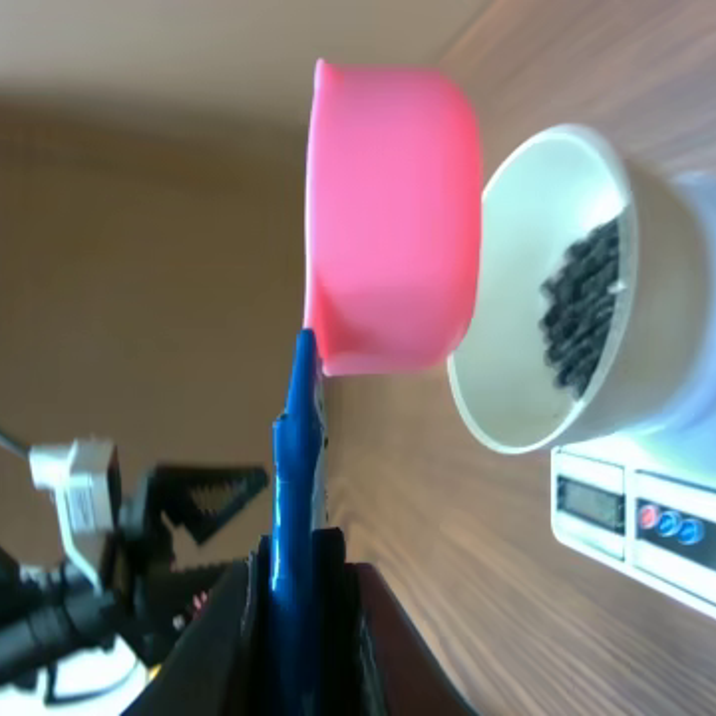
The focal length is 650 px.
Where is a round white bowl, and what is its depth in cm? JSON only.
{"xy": [565, 185], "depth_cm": 36.6}
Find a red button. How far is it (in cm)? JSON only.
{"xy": [651, 514], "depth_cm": 34.2}
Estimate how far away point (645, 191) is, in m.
0.272
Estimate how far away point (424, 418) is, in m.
0.702
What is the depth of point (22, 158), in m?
0.999
